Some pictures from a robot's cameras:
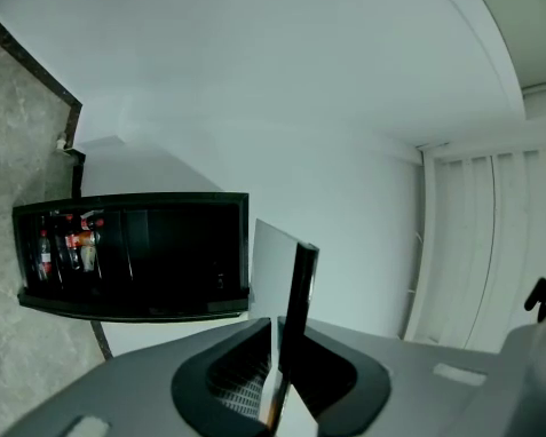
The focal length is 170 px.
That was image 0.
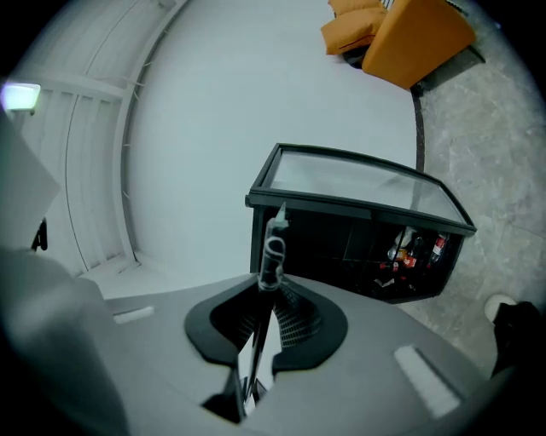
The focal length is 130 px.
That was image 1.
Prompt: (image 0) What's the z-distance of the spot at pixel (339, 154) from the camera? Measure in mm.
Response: It's about 1162mm away.

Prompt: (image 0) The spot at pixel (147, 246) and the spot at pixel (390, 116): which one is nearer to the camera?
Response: The spot at pixel (147, 246) is closest.

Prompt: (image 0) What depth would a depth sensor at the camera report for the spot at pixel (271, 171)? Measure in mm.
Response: Roughly 1030mm from the viewpoint.

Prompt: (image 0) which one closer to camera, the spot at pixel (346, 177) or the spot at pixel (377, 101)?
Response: The closer one is the spot at pixel (377, 101).

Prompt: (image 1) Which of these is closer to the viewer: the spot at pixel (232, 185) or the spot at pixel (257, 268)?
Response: The spot at pixel (257, 268) is closer to the camera.

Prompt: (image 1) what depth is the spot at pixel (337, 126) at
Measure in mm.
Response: Maybe 641mm.

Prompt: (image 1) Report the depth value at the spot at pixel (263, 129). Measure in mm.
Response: Estimated at 722mm.

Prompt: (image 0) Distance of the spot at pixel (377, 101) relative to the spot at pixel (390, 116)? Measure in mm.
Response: About 215mm apart.

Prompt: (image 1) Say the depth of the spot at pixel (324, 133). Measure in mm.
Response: Its depth is about 668mm.

